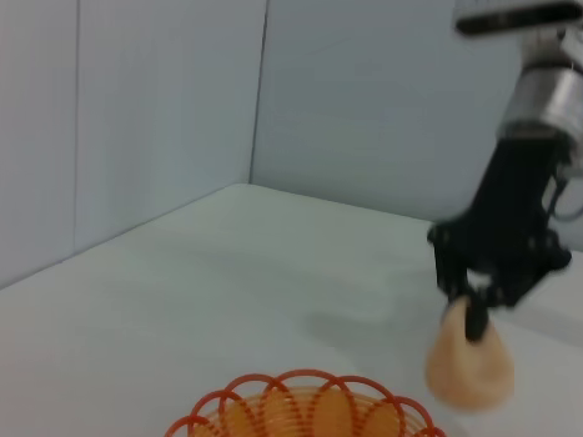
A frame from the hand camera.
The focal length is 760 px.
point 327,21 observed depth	94.4 cm
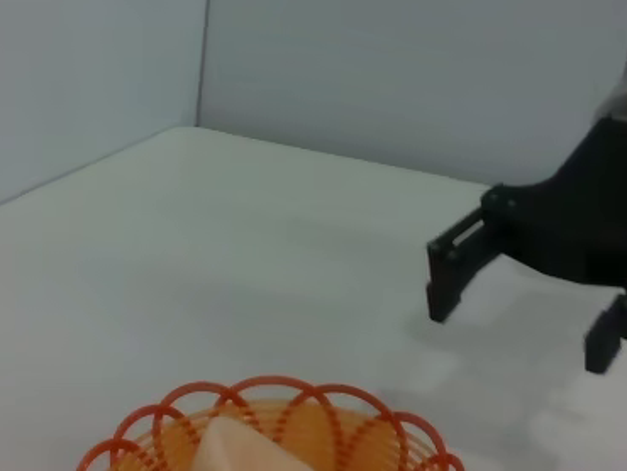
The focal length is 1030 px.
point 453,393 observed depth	56.9 cm
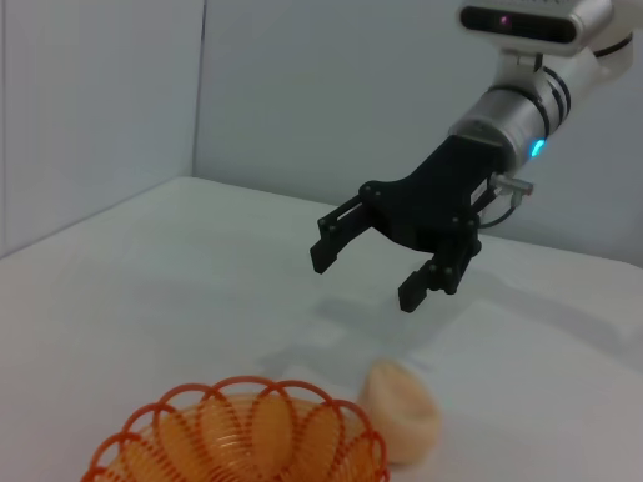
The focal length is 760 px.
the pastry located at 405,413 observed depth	45.6 cm
